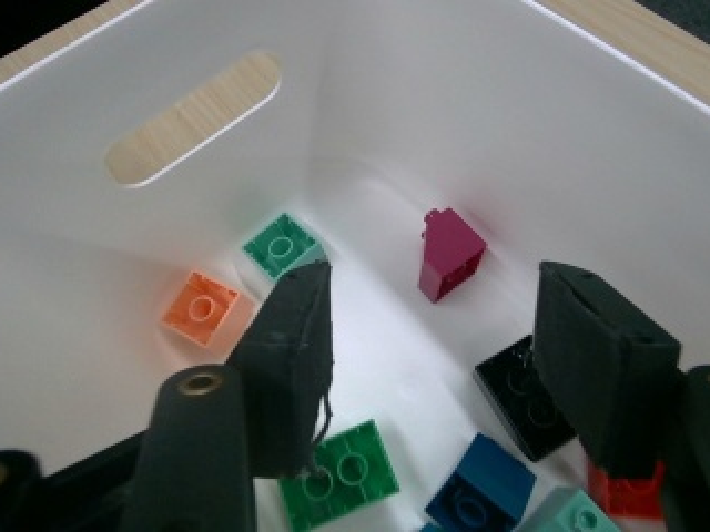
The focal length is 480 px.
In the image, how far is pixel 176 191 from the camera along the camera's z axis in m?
0.222

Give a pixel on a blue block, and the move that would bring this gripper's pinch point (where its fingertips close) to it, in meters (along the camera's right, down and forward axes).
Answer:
[484, 486], offset (0.035, 0.084, 0.081)

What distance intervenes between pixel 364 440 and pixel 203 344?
0.313 feet

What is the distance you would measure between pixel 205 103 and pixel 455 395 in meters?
0.256

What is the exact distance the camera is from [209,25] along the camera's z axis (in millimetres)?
178

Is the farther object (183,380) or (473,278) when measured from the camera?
(473,278)

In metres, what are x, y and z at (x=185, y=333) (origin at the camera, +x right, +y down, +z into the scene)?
(-0.083, 0.033, 0.243)

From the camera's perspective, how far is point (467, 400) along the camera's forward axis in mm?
236

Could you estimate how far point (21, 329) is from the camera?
154mm

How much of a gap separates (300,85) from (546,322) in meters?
0.175

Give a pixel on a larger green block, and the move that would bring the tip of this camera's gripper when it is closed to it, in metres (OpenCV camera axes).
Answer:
[345,471], offset (-0.022, 0.082, 0.096)

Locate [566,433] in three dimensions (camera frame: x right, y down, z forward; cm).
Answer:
(9.3, 7.3, 20.4)

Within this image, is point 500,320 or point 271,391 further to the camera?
point 500,320

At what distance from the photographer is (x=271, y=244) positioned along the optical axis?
25.8 cm

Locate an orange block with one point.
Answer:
(200, 309)

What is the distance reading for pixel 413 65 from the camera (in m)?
0.208

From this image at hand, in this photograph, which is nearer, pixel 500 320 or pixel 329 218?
pixel 500 320

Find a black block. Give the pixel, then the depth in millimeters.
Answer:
(522, 393), 213 millimeters

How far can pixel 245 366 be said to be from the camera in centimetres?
7.3

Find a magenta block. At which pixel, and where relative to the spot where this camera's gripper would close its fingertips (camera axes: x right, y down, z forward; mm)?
(451,256), offset (30, -11, 123)

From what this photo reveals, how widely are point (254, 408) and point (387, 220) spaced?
0.214m

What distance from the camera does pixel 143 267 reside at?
9.23 inches
